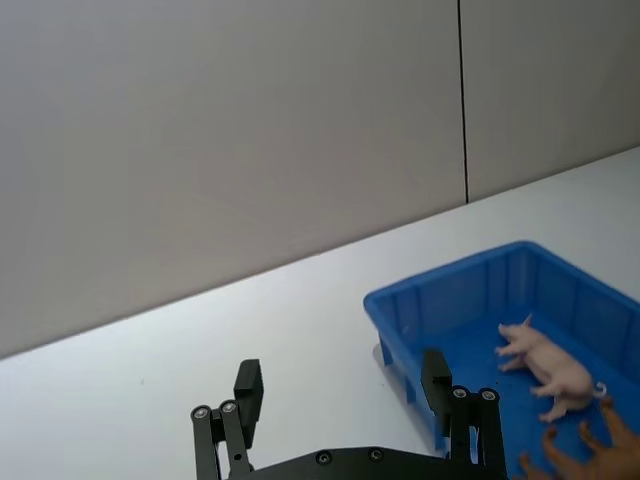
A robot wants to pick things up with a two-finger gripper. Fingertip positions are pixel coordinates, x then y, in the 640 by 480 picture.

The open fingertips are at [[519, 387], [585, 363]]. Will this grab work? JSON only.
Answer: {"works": true}

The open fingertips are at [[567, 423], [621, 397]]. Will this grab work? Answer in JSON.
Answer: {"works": false, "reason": "slips"}

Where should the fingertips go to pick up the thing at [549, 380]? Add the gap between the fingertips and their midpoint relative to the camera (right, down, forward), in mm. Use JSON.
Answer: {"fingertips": [[517, 390], [585, 360]], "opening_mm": 65, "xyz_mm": [182, 111, 308]}

